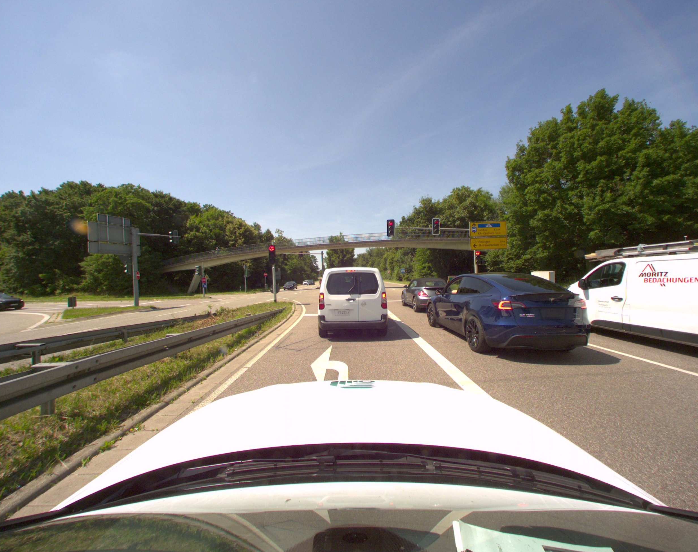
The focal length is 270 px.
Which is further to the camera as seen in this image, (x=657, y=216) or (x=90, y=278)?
(x=90, y=278)

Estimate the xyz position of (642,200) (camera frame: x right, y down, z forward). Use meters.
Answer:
(17.48, -4.44, 16.31)

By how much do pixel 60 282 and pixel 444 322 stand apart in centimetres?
6237

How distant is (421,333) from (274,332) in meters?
4.05

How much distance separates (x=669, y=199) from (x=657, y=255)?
16426 mm

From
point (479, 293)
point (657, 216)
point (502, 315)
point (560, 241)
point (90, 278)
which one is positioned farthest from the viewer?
point (90, 278)

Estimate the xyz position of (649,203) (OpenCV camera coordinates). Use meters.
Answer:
(17.49, -4.17, 15.91)

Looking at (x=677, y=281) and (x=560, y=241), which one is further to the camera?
(x=560, y=241)

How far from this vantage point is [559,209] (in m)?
20.2

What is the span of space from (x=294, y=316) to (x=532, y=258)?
29.1 m

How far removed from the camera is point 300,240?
130 feet

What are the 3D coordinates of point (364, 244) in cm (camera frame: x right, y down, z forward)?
(209, -424, 3760)

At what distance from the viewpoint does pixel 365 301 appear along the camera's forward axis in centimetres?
669

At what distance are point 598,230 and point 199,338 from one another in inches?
937

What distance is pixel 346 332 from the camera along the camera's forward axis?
22.1ft

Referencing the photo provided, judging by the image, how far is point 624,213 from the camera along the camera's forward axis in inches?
667

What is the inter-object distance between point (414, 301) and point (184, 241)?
171 feet

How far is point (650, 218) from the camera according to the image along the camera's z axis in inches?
622

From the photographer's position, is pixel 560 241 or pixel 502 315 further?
pixel 560 241

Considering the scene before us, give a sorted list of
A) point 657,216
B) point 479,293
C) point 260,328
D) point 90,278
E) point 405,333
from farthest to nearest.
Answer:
point 90,278 → point 657,216 → point 260,328 → point 405,333 → point 479,293

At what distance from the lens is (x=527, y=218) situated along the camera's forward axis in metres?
23.7

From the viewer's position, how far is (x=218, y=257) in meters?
44.0

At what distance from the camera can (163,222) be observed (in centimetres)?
5056
